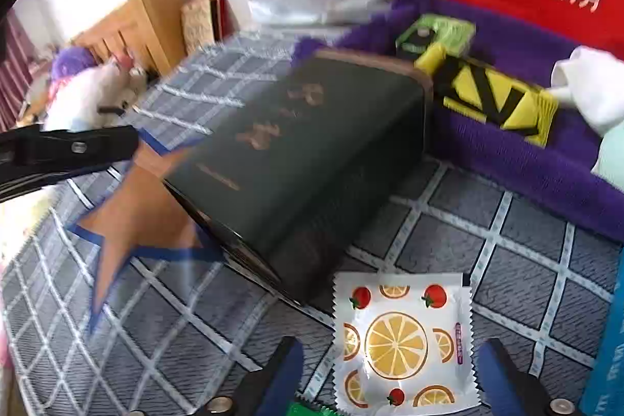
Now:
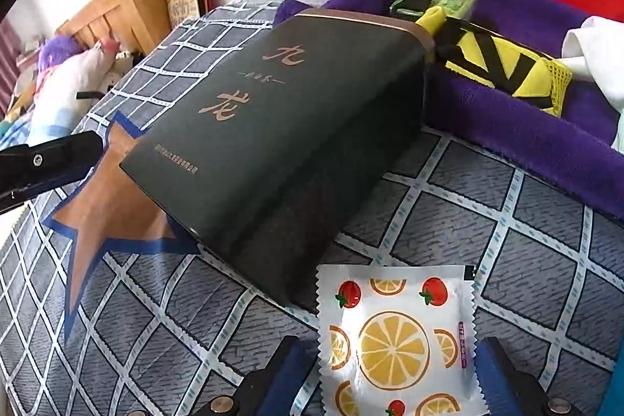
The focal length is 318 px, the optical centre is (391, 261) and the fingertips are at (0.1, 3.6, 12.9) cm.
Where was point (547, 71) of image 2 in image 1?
[534, 103]
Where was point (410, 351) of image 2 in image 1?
[410, 346]
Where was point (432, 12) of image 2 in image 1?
[432, 50]
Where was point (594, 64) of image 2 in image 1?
[578, 94]
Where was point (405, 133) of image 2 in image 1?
[408, 161]
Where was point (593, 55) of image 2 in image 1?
[577, 86]
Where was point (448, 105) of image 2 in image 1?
[445, 138]
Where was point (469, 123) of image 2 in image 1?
[463, 153]
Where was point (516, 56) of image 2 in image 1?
[508, 89]
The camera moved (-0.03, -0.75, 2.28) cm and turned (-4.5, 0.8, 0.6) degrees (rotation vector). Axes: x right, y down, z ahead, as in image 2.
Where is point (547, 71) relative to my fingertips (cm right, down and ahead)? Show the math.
In image 1: (534, 103)
Lens distortion: too large to triangulate
Depth ~ 14.0 cm
Right of the camera ~ 8.9 cm
Down from the camera ~ -10.8 cm
Offset = (right, down, depth) - fingertips = (8.9, -10.8, 14.0) - (0.1, 3.6, 12.9) = (8.8, -14.4, 1.1) cm
Between the fingers? no
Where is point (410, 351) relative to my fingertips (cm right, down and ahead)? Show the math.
In image 1: (410, 346)
Lens distortion: small
With the camera's turn undone = (410, 346) rotated by (4.5, -0.8, -0.6) degrees = (406, 320)
Parallax in y = 320 - 351 = -31 px
Pixels from centre = 320 - 261 = 59 px
Depth = (focal length * move down - pixels from centre * move ahead) / parallax = (318 * (-0.75) - 59 * 2.28) / (-31) = (-238.5 - 134.52) / (-31) = -373.02 / (-31) = 12.0 cm
Right of the camera = (x - centre x) * depth / focal length = (410 - 391) * 12.0 / 318 = 0.7 cm
Down from the camera = (y - centre y) * depth / focal length = (351 - 261) * 12.0 / 318 = 3.4 cm
Offset = (right, down, depth) - fingertips = (0.7, 3.4, 12.0) - (0.1, 3.6, 12.9) = (0.6, -0.2, -0.9) cm
Between the fingers? yes
